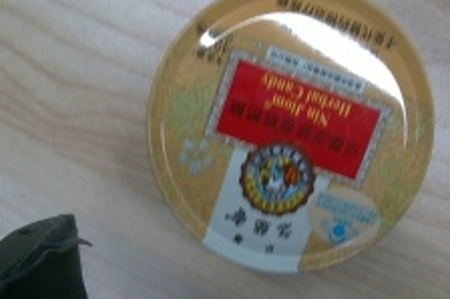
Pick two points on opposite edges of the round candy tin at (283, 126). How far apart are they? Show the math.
Actual size ≈ 6.8 cm
Endpoints: (149, 126), (432, 126)
Size in pixels = 432 - 149 = 283 px
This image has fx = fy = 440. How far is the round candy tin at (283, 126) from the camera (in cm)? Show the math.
Distance = focal length * actual size / size in pixels = 440 * 6.8 / 283 = 10.6 cm
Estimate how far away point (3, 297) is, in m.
0.064
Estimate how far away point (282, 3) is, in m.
0.098
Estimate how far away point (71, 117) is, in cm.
12.2
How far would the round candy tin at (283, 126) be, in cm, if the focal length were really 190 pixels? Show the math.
Distance = focal length * actual size / size in pixels = 190 * 6.8 / 283 = 4.6 cm
